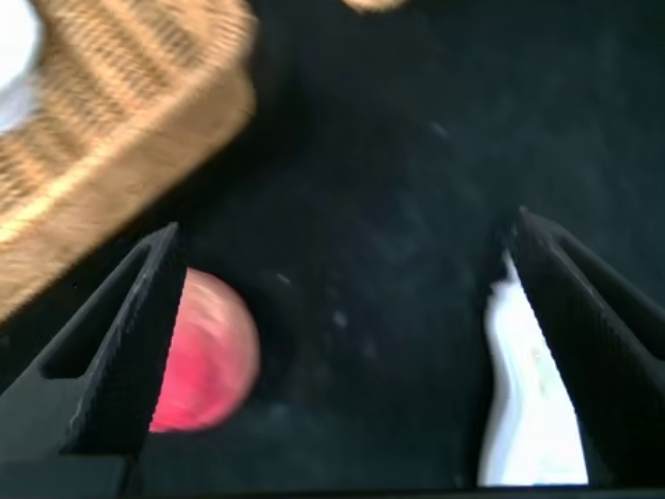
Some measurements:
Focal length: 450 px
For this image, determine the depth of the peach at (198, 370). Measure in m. 0.158
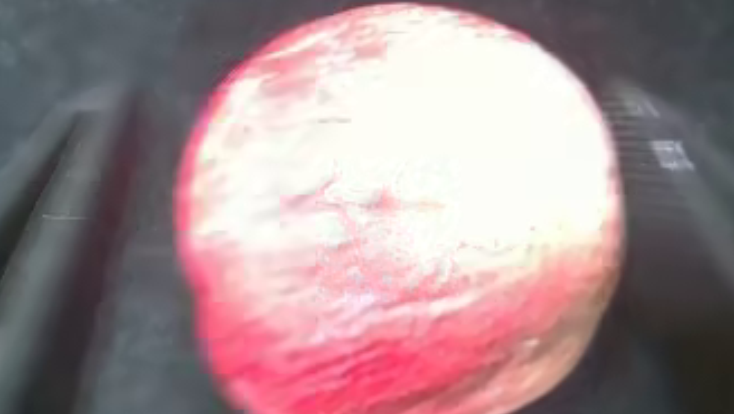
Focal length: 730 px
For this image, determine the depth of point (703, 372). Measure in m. 0.100
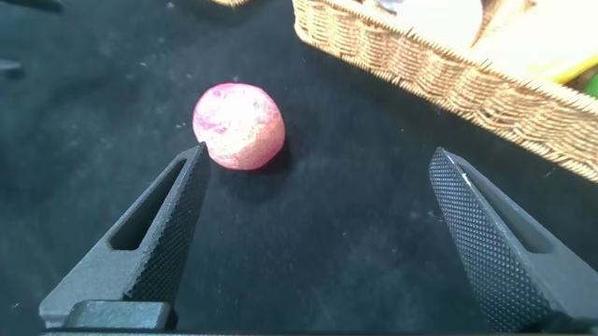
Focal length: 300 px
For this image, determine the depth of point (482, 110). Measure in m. 0.239
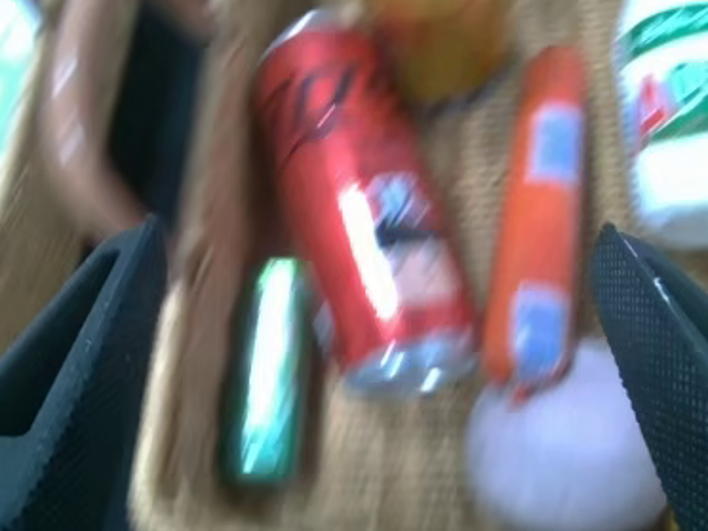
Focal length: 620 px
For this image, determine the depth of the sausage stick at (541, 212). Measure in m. 0.228
